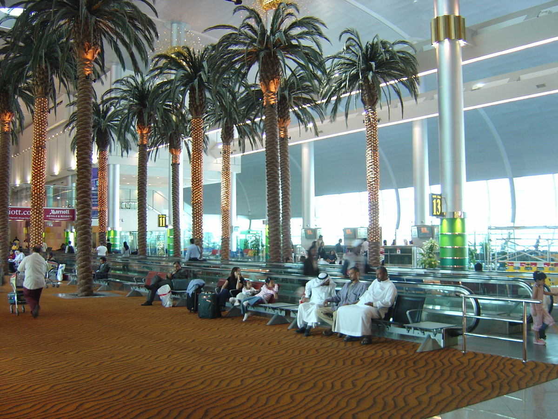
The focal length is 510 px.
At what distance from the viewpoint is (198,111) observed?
22266mm

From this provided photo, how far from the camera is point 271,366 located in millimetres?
7188

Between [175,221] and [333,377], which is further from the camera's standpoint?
[175,221]

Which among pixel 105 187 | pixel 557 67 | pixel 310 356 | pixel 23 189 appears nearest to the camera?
pixel 310 356

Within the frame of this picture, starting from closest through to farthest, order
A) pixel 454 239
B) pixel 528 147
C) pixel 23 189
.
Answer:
pixel 454 239 < pixel 528 147 < pixel 23 189

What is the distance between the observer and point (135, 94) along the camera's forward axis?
78.5ft

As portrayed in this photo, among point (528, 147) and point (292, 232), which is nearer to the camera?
point (528, 147)

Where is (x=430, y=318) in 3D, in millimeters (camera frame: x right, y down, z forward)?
(2852, 2054, 9695)

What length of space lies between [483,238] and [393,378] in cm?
1524

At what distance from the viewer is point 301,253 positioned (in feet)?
98.9

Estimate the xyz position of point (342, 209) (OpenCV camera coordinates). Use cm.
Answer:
(640, 2, 5188)

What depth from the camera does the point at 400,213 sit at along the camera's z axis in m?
46.3

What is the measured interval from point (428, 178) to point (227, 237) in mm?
12750

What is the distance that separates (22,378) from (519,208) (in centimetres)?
3880

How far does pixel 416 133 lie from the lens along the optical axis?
30.3 m

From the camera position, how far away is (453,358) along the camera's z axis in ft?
24.7

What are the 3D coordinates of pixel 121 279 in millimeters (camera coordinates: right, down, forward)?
(-6442, 2856, 21000)

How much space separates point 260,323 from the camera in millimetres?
11211

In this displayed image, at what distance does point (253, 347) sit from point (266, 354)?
620mm

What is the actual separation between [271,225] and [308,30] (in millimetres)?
6947

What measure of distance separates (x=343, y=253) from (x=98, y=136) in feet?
49.8

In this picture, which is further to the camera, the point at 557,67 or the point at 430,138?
the point at 430,138

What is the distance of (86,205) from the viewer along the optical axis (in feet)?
55.1
